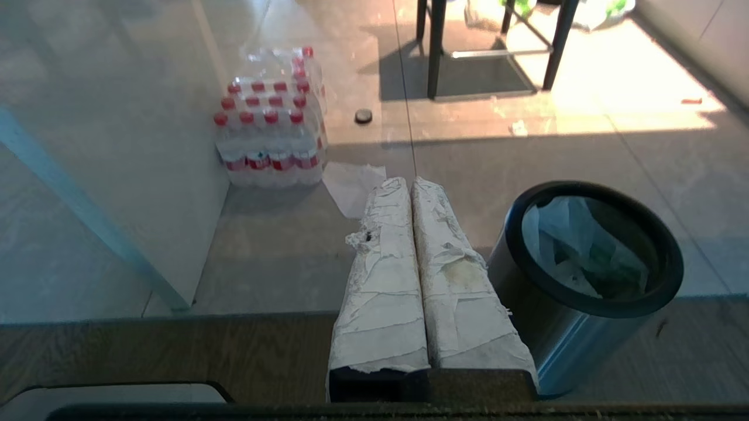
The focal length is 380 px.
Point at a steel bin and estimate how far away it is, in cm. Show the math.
Location: (562, 333)
Edges: (512, 205), (626, 338)
Apparent size = sqrt((626 - 512)^2 + (338 - 205)^2) = 175 px
Physical size ≈ 21.6 cm
Depth = focal length * physical size / apparent size = 380 * 21.6 / 175 = 46.9 cm
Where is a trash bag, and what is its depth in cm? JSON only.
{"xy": [576, 248], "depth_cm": 59.3}
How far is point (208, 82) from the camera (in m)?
0.938
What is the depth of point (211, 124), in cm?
94.1
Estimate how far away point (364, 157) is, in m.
1.097
